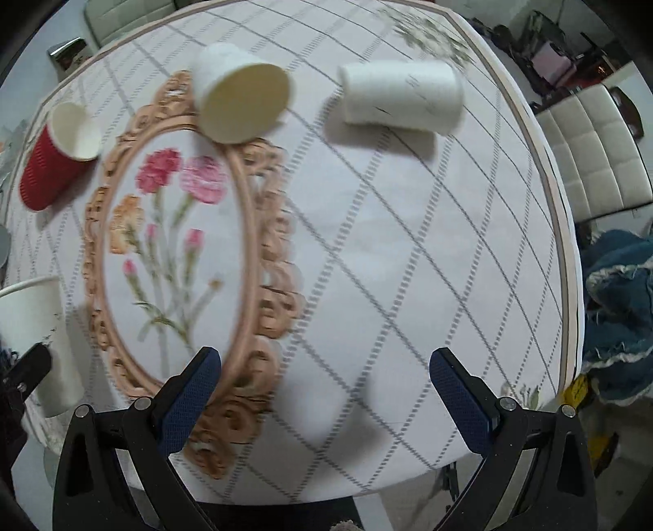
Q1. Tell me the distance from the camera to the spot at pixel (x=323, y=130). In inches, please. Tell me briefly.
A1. Approximately 7.3 inches.

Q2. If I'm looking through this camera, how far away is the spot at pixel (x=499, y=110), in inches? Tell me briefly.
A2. Maybe 8.2 inches.

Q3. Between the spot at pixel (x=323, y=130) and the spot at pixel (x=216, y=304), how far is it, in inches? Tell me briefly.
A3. Roughly 6.4 inches in a straight line.

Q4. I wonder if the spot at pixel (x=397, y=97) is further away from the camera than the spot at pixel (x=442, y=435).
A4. no

